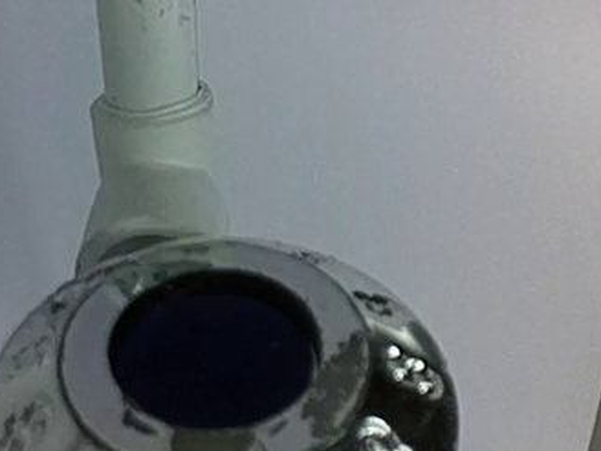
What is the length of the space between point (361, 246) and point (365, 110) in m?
0.130

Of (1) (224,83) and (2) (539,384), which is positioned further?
(2) (539,384)

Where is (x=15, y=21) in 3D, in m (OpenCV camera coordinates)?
(-0.235, -0.169, 0.469)

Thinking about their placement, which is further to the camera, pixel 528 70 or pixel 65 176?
pixel 528 70

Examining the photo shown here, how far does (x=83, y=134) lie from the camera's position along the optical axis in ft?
1.686

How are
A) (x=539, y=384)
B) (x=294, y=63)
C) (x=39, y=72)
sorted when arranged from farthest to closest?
(x=539, y=384)
(x=294, y=63)
(x=39, y=72)

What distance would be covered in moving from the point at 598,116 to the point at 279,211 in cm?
36.2

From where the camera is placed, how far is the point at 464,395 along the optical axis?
70.2cm

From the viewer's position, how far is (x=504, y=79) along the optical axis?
0.589m

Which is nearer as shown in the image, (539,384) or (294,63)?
(294,63)

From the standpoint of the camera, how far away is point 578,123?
626 millimetres

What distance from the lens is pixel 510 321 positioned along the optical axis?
68.3 centimetres

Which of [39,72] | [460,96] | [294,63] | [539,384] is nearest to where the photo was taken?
[39,72]

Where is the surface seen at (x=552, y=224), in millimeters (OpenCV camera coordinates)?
(276, 2, 657)

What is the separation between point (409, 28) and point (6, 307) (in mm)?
455

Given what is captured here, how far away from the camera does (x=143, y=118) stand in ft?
0.549

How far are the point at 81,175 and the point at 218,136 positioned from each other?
0.411 ft

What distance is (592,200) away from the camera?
0.661 metres

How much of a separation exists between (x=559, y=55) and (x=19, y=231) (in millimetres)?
552

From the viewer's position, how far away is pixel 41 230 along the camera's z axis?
53.2cm

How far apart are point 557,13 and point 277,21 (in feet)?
0.956

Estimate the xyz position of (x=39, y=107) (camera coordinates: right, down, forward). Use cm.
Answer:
(-22.1, -9.9, 49.7)

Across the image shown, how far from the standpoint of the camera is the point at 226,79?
0.527 m
